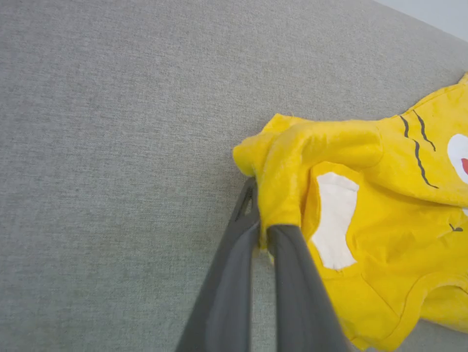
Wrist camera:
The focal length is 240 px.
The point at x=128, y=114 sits 16.6 cm from the camera.
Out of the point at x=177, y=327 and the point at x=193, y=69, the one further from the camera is the point at x=193, y=69.
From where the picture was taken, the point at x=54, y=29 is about 17.4 cm away.
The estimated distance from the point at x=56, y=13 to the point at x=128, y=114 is 10.2 cm.
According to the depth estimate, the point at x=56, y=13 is 17.9 cm from the camera.
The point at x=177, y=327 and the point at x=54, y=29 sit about 22.1 cm from each other.
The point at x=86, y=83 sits 16.6 cm from the camera.
